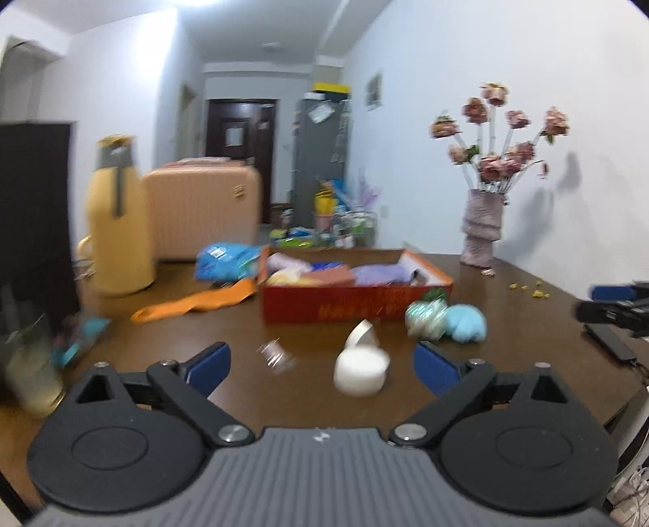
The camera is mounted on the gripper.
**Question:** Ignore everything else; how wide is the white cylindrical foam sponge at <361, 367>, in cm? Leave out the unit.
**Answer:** 5.9

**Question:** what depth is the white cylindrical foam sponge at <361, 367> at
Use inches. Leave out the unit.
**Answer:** 12.8

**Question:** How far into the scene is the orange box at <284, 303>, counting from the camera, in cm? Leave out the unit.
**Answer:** 45.2

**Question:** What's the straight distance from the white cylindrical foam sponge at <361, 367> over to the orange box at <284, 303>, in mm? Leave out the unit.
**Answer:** 172

